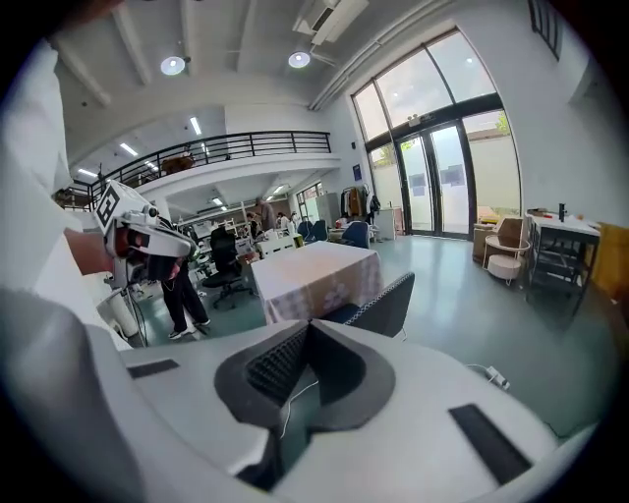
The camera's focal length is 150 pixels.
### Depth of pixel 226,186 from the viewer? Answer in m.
4.13

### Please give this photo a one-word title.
Workspace

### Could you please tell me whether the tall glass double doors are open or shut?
They appear shut

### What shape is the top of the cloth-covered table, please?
Rectangular

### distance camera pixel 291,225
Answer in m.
2.33

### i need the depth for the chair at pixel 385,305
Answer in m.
0.39

